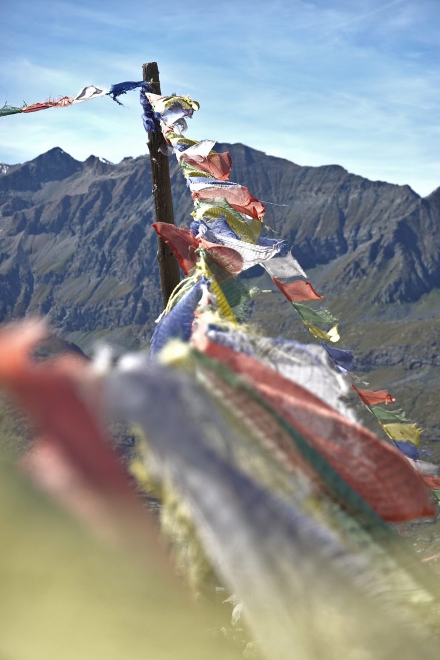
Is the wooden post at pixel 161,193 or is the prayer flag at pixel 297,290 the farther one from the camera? the wooden post
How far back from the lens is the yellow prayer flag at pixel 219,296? approx. 227.7 cm
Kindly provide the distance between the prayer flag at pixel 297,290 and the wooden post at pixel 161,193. approx. 137.8 cm
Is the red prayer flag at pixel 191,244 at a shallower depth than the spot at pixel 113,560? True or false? false
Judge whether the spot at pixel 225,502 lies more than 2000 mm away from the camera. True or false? false
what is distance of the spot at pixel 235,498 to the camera approx. 153.8 cm
